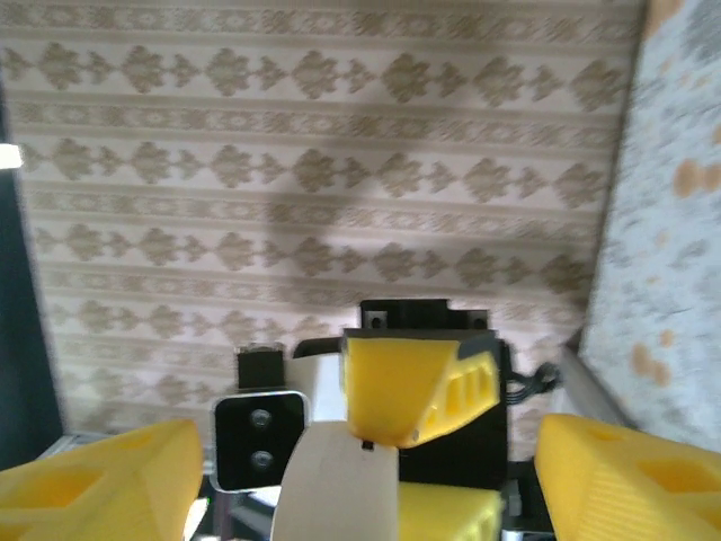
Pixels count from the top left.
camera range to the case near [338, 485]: 10 centimetres
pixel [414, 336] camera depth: 14 centimetres
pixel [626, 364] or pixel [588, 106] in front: pixel [626, 364]
